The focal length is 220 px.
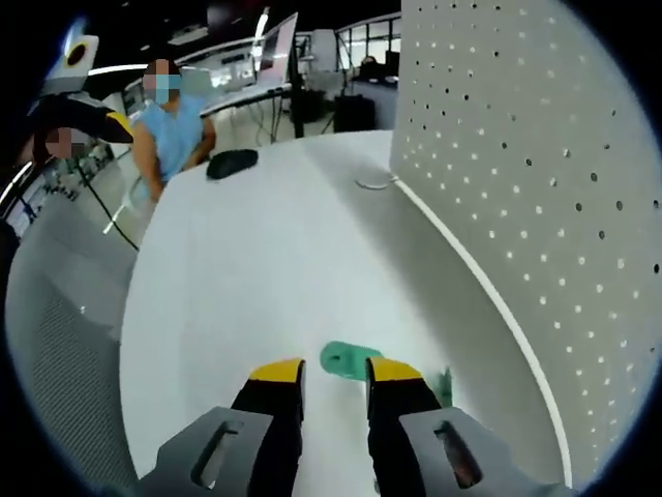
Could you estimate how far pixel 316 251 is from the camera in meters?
0.21

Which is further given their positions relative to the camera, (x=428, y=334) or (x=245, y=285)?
(x=245, y=285)

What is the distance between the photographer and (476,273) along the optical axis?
19.1 cm

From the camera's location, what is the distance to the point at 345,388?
133 millimetres

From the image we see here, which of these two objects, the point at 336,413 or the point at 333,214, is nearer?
the point at 336,413

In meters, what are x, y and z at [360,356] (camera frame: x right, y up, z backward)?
(0.018, -0.070, -0.141)

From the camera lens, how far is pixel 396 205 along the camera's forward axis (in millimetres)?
264

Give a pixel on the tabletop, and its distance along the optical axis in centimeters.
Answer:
(259, 269), 20.1 centimeters

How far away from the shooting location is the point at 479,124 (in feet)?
0.43

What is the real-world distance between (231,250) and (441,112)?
10.41 inches

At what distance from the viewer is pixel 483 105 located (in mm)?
117

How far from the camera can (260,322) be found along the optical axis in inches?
6.54

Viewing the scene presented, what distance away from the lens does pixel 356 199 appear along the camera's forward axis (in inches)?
10.69

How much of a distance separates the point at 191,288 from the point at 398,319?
0.20 meters

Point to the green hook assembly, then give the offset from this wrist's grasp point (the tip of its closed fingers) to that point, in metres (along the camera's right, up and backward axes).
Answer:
(350, 358), offset (-0.001, -0.016, -0.014)

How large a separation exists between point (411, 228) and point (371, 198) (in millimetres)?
69

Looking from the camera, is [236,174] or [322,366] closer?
[322,366]

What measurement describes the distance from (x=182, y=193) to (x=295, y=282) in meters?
0.29

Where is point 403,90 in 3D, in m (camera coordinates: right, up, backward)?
(0.085, 0.205, -0.203)
